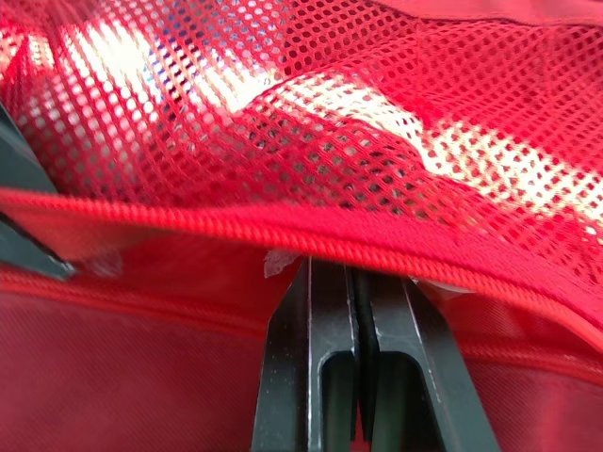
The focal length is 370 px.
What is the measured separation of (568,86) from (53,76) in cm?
17.6

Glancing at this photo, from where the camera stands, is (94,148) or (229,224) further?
(94,148)

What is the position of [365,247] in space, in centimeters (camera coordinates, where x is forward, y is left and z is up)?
(6.5, -1.1, -0.4)

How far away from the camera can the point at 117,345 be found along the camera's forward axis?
0.283 ft

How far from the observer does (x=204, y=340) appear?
0.289ft

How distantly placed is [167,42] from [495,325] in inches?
4.94

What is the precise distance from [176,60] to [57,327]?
0.272 ft

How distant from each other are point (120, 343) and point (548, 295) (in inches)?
3.62

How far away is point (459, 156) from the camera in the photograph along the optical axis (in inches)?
4.12

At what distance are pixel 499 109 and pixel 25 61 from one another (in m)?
0.152

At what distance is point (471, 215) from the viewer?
0.293 ft

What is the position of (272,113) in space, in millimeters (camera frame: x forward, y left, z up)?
(99, 9, 31)

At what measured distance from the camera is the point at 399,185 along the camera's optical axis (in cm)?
8.5

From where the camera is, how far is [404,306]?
66 mm

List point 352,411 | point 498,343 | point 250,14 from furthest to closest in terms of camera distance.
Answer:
1. point 250,14
2. point 498,343
3. point 352,411

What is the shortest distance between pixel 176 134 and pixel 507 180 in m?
0.095

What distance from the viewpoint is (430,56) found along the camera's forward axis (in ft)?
0.433

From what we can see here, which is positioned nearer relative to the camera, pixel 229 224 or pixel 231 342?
pixel 229 224

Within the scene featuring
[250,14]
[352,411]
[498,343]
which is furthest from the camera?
[250,14]

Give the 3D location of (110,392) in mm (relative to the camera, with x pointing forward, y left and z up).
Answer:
(84, 45, -39)

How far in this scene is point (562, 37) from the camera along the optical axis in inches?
5.65

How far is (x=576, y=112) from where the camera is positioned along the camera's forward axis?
127 mm

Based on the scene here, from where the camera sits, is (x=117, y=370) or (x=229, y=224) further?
(x=117, y=370)
